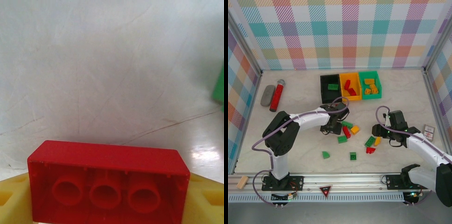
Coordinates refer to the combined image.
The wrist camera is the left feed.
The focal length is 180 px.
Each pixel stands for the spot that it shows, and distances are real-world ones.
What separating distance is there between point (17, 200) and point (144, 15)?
0.091 metres

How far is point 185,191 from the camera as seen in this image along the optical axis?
73 millimetres

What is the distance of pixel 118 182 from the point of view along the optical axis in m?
0.076

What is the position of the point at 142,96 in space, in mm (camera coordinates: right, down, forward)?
(15, -8, 91)

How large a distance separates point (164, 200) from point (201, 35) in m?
0.075

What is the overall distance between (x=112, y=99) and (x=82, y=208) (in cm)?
5.2

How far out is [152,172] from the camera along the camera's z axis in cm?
7.2

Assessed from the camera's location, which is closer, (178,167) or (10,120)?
(178,167)

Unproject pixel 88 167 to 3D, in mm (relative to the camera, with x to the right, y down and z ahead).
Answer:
(-10, 22, 73)

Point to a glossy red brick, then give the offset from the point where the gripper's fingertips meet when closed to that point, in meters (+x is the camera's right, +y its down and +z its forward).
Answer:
(108, 161), offset (0.001, -0.015, -0.017)

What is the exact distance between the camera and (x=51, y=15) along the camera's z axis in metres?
0.084

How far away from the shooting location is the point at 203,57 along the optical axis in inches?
3.34

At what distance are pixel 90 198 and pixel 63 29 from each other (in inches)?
3.03

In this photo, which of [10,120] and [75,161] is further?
[10,120]

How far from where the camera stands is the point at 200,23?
8.1 centimetres

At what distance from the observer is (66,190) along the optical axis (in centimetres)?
8.0

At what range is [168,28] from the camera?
0.083m
